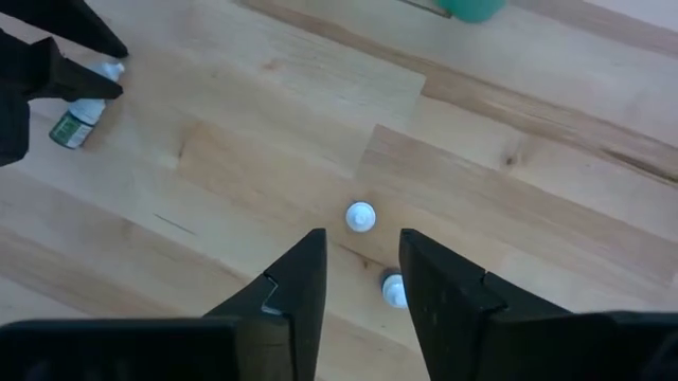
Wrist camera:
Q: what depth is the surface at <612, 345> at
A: ~37 mm.
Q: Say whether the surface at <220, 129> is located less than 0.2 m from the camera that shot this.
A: No.
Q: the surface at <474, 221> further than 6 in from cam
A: Yes.
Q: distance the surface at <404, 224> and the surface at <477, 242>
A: ~50 mm.
